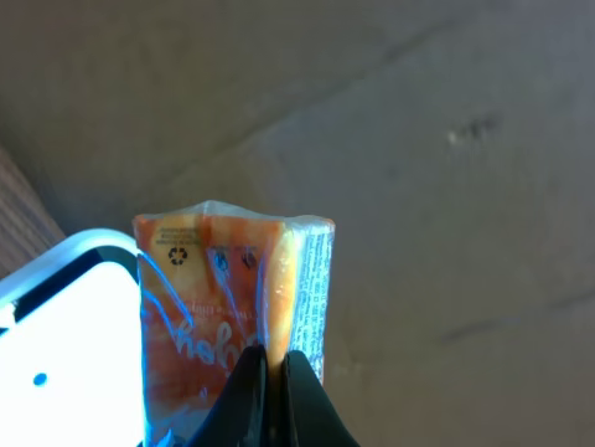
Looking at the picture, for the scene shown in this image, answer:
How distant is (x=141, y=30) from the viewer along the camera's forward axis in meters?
0.20

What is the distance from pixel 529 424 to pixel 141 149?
26.3 centimetres

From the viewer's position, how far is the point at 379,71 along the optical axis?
0.592 ft

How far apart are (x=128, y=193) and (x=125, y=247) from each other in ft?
0.29

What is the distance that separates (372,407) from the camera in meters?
0.25

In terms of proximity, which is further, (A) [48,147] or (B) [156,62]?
(A) [48,147]

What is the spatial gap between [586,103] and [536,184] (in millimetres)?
37

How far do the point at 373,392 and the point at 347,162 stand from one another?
5.56 inches

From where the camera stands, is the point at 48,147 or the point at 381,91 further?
the point at 48,147

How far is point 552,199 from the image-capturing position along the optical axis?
0.18 metres

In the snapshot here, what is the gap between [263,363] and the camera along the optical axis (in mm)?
84

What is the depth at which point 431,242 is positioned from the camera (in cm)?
20.4

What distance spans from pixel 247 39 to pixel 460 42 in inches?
3.70

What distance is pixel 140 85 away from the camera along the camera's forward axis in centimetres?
20.6

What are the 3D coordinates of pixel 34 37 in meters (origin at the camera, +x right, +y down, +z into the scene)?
(-0.143, -0.100, 0.209)

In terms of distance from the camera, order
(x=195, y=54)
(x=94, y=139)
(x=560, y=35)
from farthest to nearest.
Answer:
(x=94, y=139)
(x=195, y=54)
(x=560, y=35)

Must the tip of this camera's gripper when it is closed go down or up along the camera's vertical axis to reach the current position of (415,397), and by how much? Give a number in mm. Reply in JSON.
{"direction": "down", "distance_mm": 68}

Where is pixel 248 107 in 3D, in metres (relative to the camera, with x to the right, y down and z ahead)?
(-0.024, -0.058, 0.198)

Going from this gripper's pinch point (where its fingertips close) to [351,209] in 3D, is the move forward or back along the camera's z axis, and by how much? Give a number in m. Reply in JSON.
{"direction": "forward", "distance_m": 0.111}

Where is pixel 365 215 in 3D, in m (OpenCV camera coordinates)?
(0.034, -0.004, 0.206)

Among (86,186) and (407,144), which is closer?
(407,144)

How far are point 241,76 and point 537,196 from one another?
0.486ft

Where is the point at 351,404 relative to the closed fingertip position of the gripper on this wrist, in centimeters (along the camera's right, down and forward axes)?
(3.8, 7.7, 15.6)

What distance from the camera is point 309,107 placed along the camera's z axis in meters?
0.19

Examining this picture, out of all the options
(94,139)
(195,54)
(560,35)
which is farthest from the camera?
(94,139)

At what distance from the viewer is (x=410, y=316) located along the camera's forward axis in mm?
221

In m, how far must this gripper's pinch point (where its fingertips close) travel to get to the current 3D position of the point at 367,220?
0.12
